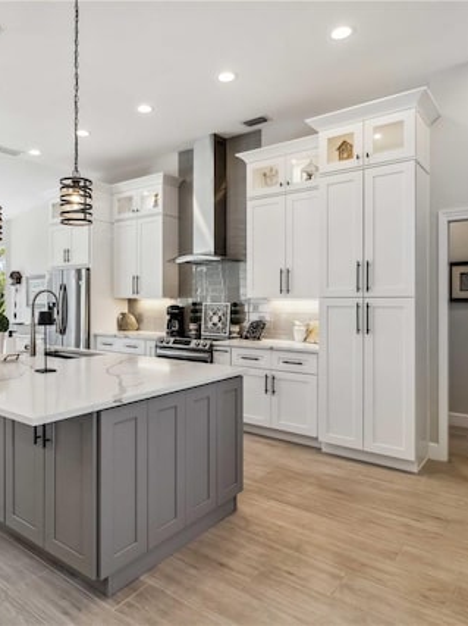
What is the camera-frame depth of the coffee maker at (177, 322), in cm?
544.1
